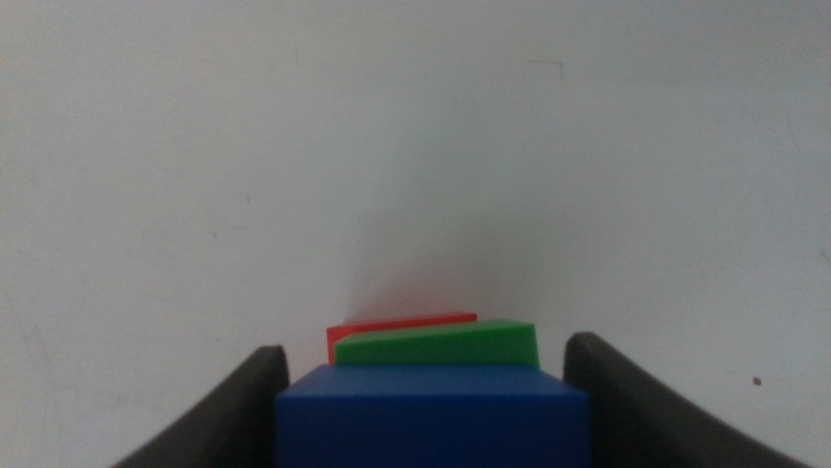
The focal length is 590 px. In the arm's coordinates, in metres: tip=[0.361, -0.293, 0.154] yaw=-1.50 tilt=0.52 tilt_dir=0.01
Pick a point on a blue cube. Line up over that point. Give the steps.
Blue cube: pixel (368, 416)
Spot straight below the gripper: (440, 378)
Error right in the picture ≈ -0.014 m
Error up in the picture ≈ -0.005 m
Picture right, in the arm's axes = (cos(yaw), sin(yaw)) = (cos(-1.50), sin(-1.50)) = (0.071, -0.997)
Picture up, in the arm's axes = (-sin(yaw), cos(yaw)) = (0.997, 0.071)
Move = error right × picture right + error up × picture up = -0.014 × (0.071, -0.997) + (-0.005) × (0.997, 0.071) = (-0.006, 0.014) m
Goal = tip + move = (0.361, -0.293) + (-0.006, 0.014) = (0.355, -0.279) m
Distance to move = √((-0.006)² + 0.014²) = 0.015 m
Lined up before the move (within 0.02 m)? 0.015 < 0.02, so yes
